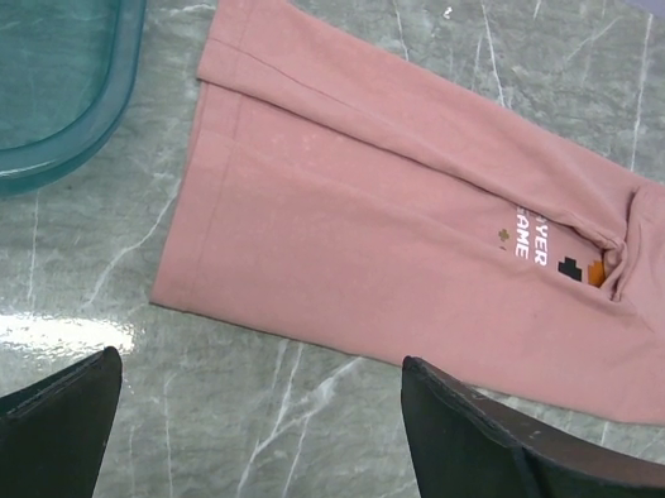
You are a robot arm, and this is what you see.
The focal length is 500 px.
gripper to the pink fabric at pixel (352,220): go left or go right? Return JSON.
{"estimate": "right"}
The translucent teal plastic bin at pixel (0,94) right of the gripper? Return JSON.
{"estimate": false}
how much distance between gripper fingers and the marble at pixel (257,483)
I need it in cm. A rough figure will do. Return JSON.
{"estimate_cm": 20}
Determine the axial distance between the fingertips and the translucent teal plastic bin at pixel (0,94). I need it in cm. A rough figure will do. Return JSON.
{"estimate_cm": 22}
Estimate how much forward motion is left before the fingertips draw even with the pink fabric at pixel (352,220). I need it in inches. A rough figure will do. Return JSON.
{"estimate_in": 8}
